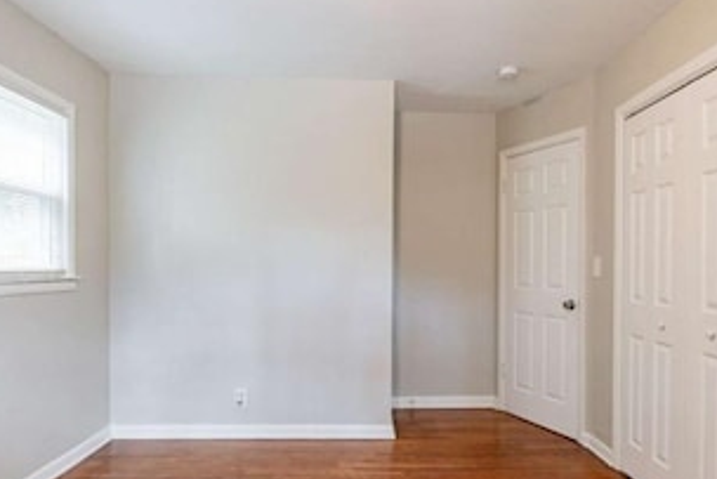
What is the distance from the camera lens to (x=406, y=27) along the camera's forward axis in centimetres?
288

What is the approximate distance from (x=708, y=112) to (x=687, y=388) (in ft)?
4.02

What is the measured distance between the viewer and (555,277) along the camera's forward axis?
374 cm

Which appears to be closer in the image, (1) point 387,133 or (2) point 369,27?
(2) point 369,27

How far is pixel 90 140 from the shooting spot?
11.6 feet

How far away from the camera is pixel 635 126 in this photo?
2863 mm

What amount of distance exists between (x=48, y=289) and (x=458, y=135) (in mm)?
3149

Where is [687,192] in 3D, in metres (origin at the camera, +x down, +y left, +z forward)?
(-0.21, -1.53, 2.36)

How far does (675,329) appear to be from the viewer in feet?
7.89

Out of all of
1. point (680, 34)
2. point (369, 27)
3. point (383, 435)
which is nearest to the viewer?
point (680, 34)

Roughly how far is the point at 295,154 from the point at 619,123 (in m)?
2.04

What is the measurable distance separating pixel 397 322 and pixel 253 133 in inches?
74.0

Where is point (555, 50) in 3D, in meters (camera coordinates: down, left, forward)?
(-1.07, -1.16, 3.10)

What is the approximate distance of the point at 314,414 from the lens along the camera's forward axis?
143 inches

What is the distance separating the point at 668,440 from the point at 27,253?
3.39m

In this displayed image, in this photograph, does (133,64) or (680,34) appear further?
(133,64)

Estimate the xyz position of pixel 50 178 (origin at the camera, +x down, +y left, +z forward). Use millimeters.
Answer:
(-316, 1683, 3175)

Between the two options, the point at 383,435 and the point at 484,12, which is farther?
the point at 383,435

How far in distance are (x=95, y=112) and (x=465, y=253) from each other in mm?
2848

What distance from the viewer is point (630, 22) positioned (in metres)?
2.71

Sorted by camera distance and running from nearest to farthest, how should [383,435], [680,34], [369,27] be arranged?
[680,34], [369,27], [383,435]

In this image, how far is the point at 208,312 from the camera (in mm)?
3696

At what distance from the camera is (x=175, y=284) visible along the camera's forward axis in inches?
146
